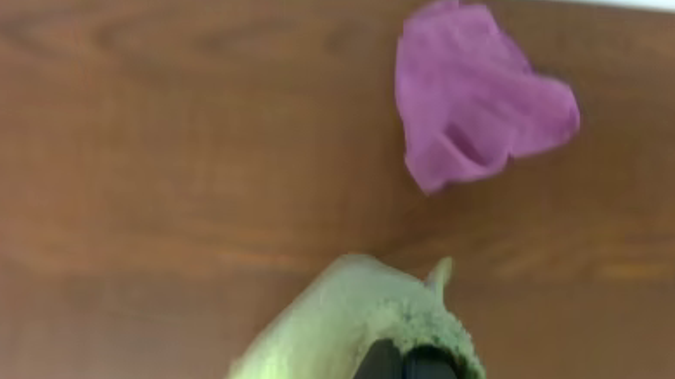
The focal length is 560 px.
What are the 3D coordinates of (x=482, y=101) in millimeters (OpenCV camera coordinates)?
(157, -96, 595)

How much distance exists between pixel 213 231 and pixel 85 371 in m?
0.160

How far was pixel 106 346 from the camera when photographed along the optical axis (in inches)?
20.47

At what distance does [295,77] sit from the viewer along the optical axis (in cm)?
62.0

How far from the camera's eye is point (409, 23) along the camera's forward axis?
63.9 cm

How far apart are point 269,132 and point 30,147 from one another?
0.226 m

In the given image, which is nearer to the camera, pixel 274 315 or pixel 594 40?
pixel 274 315

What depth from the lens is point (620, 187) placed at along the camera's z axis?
60.8 centimetres

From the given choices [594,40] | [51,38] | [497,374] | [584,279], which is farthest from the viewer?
[594,40]

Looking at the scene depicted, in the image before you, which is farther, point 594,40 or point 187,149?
point 594,40

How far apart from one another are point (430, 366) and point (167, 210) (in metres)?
0.512

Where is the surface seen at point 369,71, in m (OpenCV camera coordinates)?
(0.037, -0.132, 0.629)

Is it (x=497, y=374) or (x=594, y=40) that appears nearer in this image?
(x=497, y=374)

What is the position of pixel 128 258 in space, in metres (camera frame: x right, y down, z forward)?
(-0.191, 0.064, 0.545)

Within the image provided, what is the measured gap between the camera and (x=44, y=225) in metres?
0.549

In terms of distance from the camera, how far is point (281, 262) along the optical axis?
21.83 inches

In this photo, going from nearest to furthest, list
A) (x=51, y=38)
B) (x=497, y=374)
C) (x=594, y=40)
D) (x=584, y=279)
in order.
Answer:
(x=497, y=374) < (x=584, y=279) < (x=51, y=38) < (x=594, y=40)

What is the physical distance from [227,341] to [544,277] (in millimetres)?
320

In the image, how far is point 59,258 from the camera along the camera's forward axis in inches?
21.30

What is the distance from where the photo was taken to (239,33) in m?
0.631

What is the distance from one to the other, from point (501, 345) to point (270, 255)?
0.242 m

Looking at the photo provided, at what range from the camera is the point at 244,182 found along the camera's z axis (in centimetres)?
57.7

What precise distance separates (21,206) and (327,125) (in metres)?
0.299
